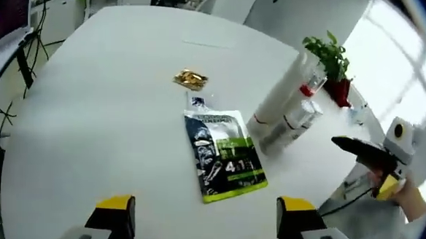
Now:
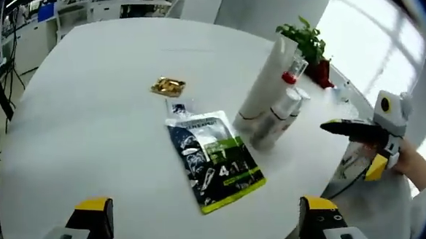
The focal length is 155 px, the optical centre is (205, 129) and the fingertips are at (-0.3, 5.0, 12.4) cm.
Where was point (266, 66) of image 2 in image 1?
[286, 75]
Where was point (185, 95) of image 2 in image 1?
[205, 90]
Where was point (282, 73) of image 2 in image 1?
[301, 84]
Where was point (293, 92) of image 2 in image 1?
[308, 104]
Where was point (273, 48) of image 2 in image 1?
[296, 59]
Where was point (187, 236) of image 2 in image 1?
[186, 221]
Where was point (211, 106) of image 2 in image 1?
[228, 105]
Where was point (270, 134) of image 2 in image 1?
[279, 140]
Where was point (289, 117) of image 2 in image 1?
[301, 128]
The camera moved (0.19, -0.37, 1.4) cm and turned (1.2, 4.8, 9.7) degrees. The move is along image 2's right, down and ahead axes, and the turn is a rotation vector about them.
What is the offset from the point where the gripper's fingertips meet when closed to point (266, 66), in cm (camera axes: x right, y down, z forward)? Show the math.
Match in image 1: (286, 75)
Lens distortion: too large to triangulate
Depth by eye ≈ 19.6 cm
Right of the camera ≈ 8.7 cm
Down from the camera ≈ -9.0 cm
Offset = (right, down, depth) − fingertips = (8.7, -9.0, 19.6) − (-0.3, 5.0, 12.4) = (9.0, -14.0, 7.2) cm
Would closing now pinch that exact spot? no
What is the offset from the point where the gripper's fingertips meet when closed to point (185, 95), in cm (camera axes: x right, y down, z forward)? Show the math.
Match in image 1: (205, 90)
Lens distortion: small
Without the rotation = (205, 90) rotated by (-1.2, -4.8, -9.7) degrees = (186, 95)
Shift in x = 186 − 185 = 1 px, too small to triangulate
Depth by eye ≈ 31.6 cm
Right of the camera ≈ -4.4 cm
Down from the camera ≈ -7.2 cm
Offset = (right, down, depth) − fingertips = (-4.4, -7.2, 31.6) − (-0.3, 5.0, 12.4) = (-4.1, -12.2, 19.2) cm
Would closing now pinch that exact spot? no
